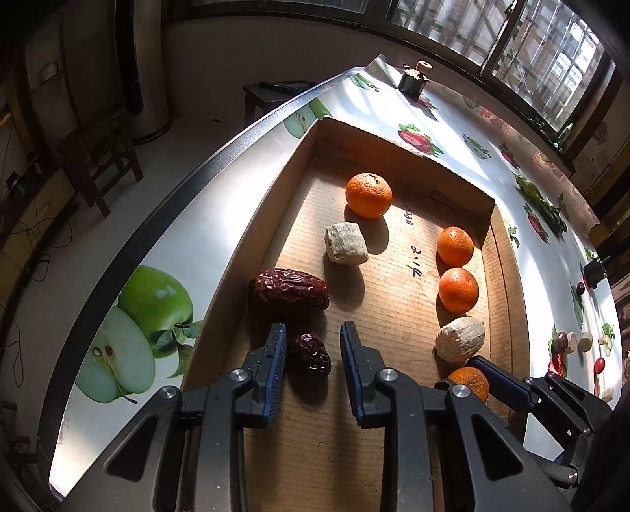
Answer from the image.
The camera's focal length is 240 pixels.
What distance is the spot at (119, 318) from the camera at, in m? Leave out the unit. 0.098
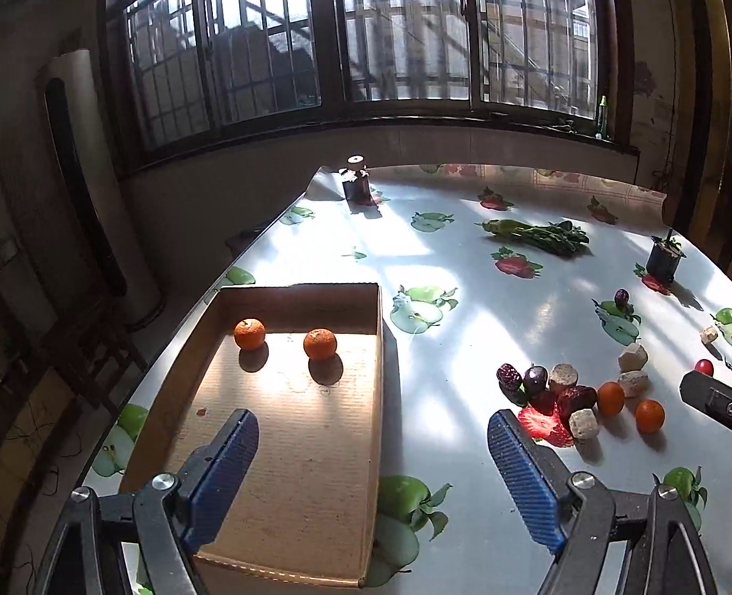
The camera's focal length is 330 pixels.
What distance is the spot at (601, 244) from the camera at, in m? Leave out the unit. 0.490
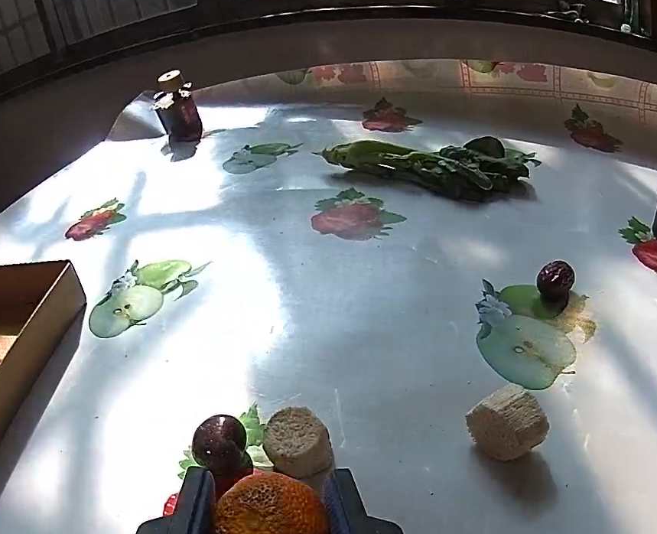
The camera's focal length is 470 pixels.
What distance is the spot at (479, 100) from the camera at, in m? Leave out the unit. 0.571
